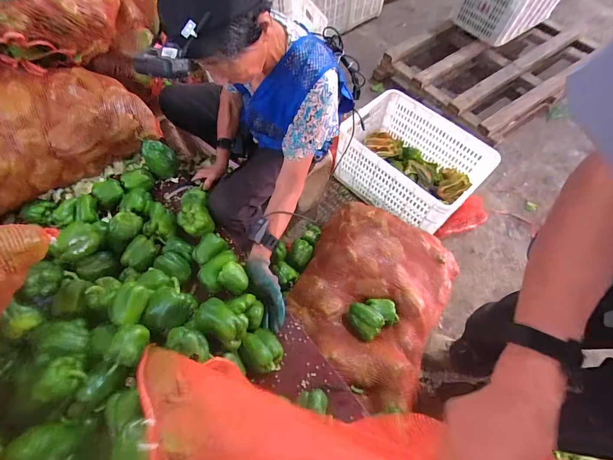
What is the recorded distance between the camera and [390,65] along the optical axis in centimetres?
169.4

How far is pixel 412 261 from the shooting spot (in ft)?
3.690

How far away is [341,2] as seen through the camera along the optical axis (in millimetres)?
1677

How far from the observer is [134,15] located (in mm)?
1047

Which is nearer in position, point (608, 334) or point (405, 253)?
point (608, 334)

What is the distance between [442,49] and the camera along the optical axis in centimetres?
170.9

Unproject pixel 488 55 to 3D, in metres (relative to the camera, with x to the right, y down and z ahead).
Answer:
(0.941, -0.912, 1.710)

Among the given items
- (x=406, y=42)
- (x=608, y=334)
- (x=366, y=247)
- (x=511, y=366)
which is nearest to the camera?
(x=511, y=366)

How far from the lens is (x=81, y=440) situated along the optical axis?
0.613 metres

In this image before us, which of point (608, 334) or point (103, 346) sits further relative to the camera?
point (103, 346)

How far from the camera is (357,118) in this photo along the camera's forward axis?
4.313ft

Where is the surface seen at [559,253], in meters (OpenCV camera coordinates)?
(0.279, 0.026, 0.380)

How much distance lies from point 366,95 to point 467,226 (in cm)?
89.6

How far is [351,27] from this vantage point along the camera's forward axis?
1909 millimetres

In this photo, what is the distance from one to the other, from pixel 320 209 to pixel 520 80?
1.236 m

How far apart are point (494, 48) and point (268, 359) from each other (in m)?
1.887

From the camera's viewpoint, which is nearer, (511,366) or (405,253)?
(511,366)

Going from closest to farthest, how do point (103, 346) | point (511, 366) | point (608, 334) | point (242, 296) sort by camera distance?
1. point (511, 366)
2. point (608, 334)
3. point (103, 346)
4. point (242, 296)

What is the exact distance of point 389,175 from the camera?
120.1 cm

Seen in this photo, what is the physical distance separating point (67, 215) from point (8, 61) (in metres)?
0.451

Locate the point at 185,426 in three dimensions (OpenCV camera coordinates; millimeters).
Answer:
(-198, 318, 531)

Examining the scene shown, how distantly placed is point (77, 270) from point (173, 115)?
0.698 metres

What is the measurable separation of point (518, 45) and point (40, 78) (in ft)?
7.173
